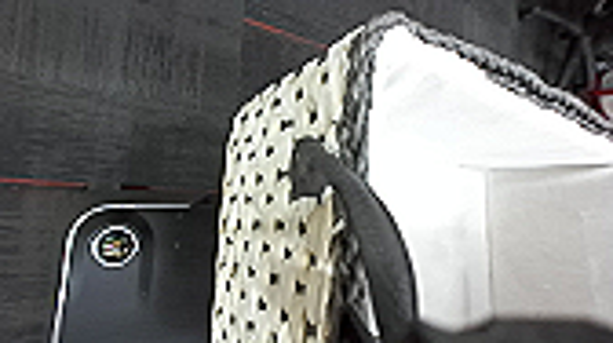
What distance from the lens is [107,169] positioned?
0.666m

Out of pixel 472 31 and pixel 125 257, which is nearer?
pixel 125 257

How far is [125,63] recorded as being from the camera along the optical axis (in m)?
0.682

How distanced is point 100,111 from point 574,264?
80.0cm

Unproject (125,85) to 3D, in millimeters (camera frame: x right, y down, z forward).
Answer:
(-369, -199, 682)

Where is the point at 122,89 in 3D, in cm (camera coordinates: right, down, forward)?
(-37.5, -19.0, 67.9)

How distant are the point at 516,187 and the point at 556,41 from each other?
182.2 centimetres

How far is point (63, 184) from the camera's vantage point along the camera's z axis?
2.053 feet

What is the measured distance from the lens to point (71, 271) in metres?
0.409

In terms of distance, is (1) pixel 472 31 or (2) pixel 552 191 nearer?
(2) pixel 552 191

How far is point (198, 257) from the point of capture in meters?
0.498

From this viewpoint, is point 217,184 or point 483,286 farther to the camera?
point 217,184

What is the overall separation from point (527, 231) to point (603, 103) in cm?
203.3

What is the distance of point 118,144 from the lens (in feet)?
2.218

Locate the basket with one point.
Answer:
[282, 239]

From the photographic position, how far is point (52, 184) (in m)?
0.617

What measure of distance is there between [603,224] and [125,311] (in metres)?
0.576

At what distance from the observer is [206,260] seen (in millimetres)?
504
